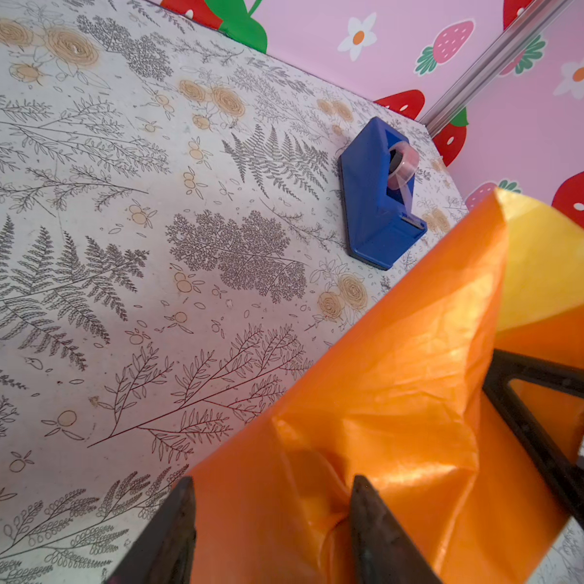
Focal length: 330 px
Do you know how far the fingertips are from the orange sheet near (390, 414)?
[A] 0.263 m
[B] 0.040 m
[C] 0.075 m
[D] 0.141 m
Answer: [B]
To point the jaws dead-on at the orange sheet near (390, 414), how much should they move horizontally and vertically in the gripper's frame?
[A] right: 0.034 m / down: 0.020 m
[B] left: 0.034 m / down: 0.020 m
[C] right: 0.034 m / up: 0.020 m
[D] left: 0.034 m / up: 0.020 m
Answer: [C]
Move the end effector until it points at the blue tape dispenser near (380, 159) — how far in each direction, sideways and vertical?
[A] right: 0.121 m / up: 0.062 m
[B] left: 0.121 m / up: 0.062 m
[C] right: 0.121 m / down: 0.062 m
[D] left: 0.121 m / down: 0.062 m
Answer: [A]
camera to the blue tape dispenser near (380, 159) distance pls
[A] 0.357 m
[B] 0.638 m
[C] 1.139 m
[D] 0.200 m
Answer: [A]
